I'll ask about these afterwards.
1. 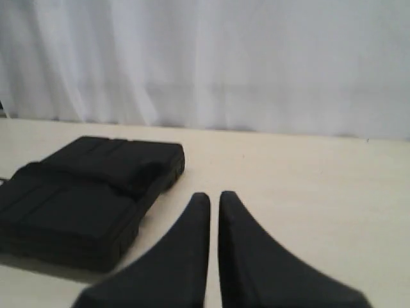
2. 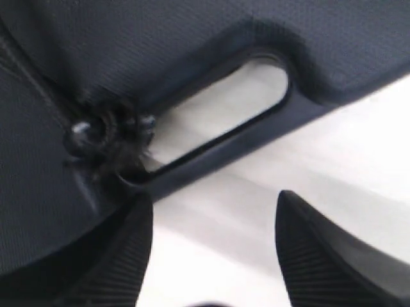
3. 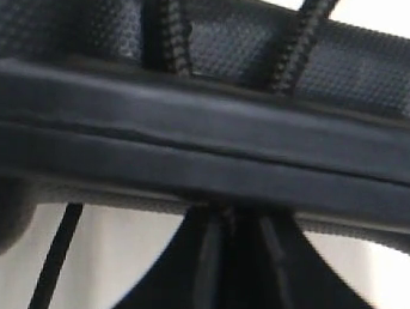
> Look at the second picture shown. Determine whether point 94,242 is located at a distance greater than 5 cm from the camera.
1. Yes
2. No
1. Yes
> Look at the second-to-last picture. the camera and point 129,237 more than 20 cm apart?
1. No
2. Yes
1. No
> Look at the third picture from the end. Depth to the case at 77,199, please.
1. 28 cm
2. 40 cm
2. 40 cm
